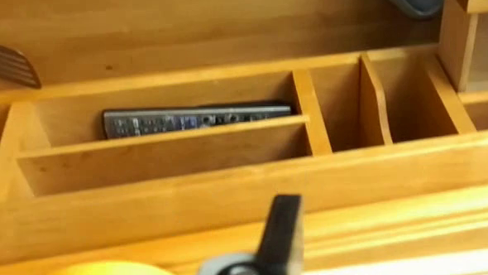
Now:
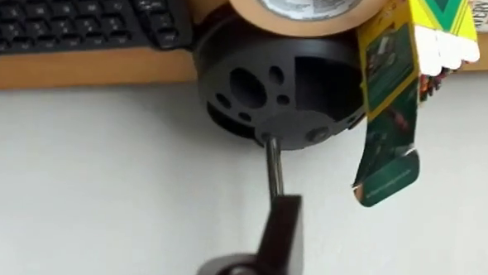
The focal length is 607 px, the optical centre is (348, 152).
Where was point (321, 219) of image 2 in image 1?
out of view
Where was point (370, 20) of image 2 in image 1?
out of view
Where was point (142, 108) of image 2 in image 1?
out of view
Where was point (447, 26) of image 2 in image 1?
out of view
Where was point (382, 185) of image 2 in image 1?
out of view
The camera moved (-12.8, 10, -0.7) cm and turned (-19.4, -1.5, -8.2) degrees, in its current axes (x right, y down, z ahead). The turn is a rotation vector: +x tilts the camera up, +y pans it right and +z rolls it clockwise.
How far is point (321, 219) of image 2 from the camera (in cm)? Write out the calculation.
Match in image 1: out of view, so can't triangulate
Depth by eye ≈ 58.9 cm
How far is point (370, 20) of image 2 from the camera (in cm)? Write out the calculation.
Match in image 1: out of view, so can't triangulate
Depth by eye ≈ 46.2 cm
